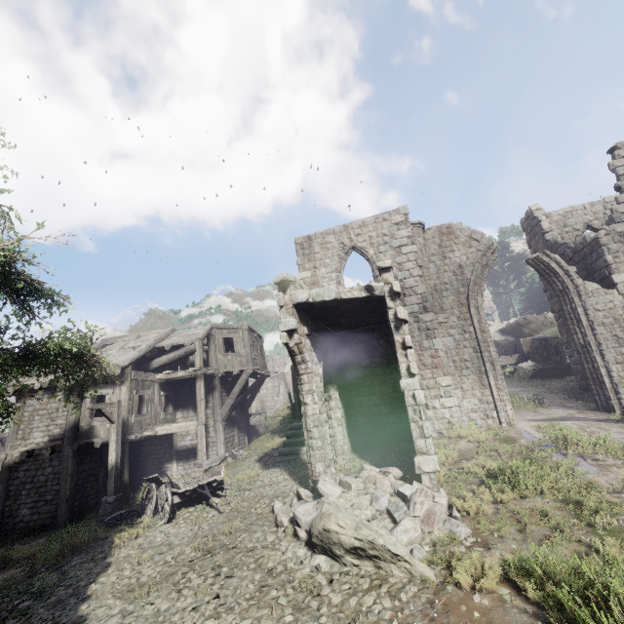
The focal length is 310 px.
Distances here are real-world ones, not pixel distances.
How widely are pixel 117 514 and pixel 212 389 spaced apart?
855 centimetres

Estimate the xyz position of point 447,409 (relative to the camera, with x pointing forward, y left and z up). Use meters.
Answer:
(12.98, -5.62, -4.03)

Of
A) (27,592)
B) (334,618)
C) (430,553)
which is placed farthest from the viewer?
(27,592)

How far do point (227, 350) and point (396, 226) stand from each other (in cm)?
1385

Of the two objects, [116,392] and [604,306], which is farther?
[116,392]

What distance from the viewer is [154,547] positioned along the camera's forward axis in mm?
8273

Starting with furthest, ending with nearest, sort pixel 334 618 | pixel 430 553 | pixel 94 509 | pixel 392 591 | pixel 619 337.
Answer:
1. pixel 94 509
2. pixel 619 337
3. pixel 430 553
4. pixel 392 591
5. pixel 334 618

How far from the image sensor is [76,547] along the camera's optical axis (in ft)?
30.1

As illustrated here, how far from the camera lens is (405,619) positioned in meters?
4.36

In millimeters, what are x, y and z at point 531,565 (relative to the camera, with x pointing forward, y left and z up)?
(4715, -3322, -3838)

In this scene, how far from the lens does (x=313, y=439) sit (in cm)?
958

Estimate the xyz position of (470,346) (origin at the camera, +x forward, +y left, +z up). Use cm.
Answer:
(1362, -692, -151)

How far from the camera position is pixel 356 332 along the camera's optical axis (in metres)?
14.9

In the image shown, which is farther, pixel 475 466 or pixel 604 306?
pixel 604 306

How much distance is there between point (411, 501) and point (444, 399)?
723 cm

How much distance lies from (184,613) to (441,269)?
1441 cm

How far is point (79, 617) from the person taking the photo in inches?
231

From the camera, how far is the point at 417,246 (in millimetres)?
15062

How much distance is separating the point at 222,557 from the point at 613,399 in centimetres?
1430

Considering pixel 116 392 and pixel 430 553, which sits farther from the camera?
pixel 116 392

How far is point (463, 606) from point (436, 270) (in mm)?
12625

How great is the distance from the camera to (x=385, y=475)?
8.92 meters

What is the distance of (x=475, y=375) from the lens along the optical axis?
13312 millimetres
